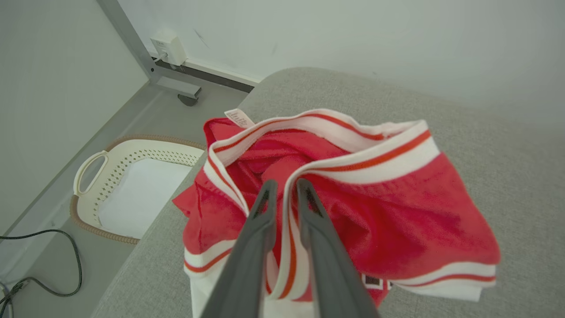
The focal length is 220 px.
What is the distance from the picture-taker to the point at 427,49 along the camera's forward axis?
1.390 feet

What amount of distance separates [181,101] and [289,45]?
16.92 inches

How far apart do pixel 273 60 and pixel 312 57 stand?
14.3cm

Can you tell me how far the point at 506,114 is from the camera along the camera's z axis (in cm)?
43.2

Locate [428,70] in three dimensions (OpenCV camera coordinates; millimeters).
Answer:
(315, -174, 455)

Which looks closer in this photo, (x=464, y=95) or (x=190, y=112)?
(x=464, y=95)

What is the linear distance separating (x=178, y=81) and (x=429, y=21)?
77.9cm

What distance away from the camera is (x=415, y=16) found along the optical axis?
39.3 centimetres

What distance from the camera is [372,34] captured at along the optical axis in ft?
1.514

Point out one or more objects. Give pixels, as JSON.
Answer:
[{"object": "crumpled red-and-white jersey", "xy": [397, 207]}]

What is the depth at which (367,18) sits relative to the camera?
440 millimetres

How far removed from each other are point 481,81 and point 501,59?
0.054 meters

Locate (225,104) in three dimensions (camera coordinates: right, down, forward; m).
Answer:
(-0.193, -0.167, 0.770)

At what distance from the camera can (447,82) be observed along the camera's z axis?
1.480ft

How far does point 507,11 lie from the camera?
0.314 metres

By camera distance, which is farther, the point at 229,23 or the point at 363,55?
the point at 229,23

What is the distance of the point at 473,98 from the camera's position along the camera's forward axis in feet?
1.463

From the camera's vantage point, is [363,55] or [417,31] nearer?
[417,31]
